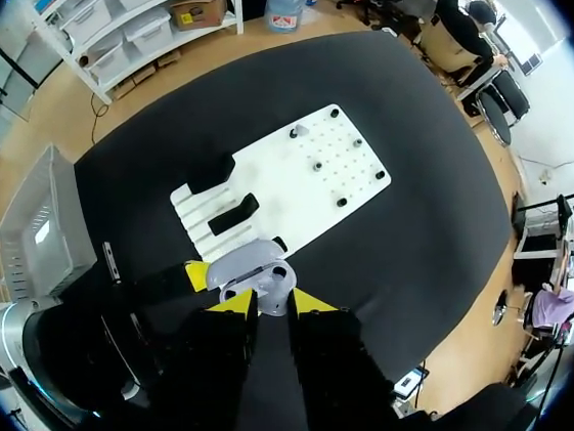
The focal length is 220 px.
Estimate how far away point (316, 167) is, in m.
0.29
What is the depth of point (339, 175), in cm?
29.9
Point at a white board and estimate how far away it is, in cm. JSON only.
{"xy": [298, 194], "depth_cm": 29.1}
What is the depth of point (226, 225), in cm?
25.7
